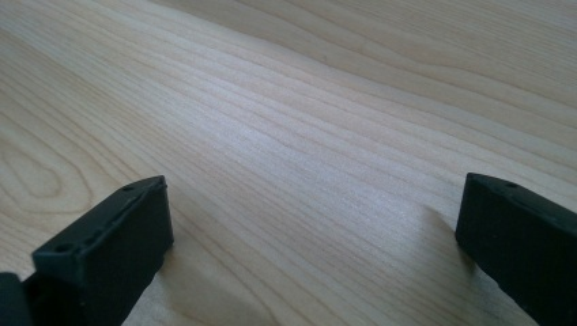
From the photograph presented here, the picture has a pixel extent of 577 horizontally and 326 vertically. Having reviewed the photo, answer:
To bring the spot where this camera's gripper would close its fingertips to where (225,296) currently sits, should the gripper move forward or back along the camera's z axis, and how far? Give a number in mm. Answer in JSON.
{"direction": "back", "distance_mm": 19}

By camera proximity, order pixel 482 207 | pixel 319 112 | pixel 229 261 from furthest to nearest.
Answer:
pixel 319 112 > pixel 229 261 > pixel 482 207

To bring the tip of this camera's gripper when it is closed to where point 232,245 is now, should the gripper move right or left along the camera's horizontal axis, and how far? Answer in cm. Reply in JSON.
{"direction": "left", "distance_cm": 2.8}

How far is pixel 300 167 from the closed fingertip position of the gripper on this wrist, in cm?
0.6

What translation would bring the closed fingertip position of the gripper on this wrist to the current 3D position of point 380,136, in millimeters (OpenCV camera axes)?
(28, -17, 7)

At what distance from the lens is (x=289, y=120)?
0.122 metres

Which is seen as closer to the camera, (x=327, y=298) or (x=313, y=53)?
(x=327, y=298)

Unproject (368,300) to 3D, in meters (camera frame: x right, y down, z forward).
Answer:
(0.025, 0.043, 0.092)

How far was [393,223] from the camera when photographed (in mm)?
103

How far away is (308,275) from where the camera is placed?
0.096 meters

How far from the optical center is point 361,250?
9.9 centimetres

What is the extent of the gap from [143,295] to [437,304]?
0.303 feet

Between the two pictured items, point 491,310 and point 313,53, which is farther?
point 313,53

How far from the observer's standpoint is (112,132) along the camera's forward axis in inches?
4.73

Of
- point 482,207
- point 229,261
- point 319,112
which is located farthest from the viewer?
point 319,112

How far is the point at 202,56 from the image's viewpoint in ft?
0.453

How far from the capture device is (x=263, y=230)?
0.102m

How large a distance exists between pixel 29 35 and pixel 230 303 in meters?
0.161

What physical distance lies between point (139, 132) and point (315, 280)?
0.089m

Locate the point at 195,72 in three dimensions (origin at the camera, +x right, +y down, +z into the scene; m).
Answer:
(-0.042, -0.041, 0.134)

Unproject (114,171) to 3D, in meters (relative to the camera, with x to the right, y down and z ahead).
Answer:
(-0.066, 0.004, 0.112)

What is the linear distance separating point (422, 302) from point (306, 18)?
13.5cm

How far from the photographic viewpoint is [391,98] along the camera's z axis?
0.127 m

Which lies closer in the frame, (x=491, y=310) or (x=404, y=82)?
(x=491, y=310)

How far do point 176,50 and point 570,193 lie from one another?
172mm

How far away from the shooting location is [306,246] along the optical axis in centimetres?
10.0

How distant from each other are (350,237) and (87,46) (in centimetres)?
14.8
